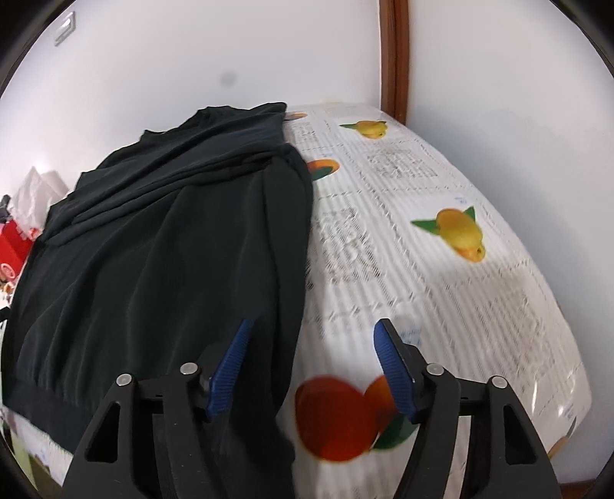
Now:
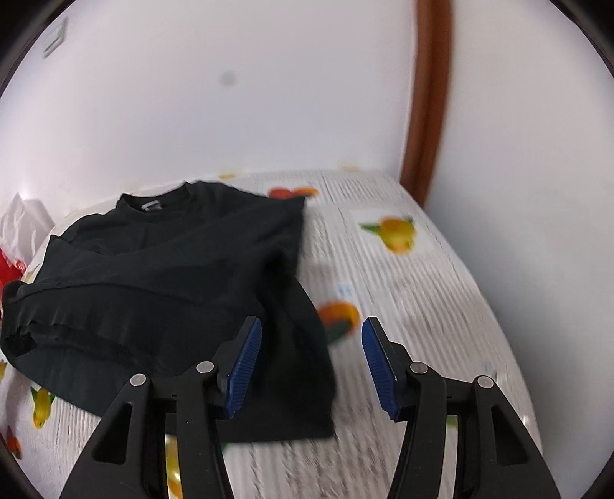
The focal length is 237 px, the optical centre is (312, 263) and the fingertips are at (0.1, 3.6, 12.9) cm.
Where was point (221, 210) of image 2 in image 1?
[230, 120]
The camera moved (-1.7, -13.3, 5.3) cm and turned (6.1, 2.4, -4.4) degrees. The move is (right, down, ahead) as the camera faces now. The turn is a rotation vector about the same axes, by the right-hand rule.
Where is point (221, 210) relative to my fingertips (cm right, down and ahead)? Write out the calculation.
In image 1: (230, 120)
Lens distortion: too large to triangulate
Estimated depth ≈ 30.9 cm
Right of the camera ≈ -12.9 cm
Down from the camera ≈ -7.4 cm
Offset = (right, down, depth) - fingertips = (-12.9, -7.4, 30.9) - (0.1, 3.6, 12.9) = (-13.0, -11.0, 18.0) cm
Between the fingers? no
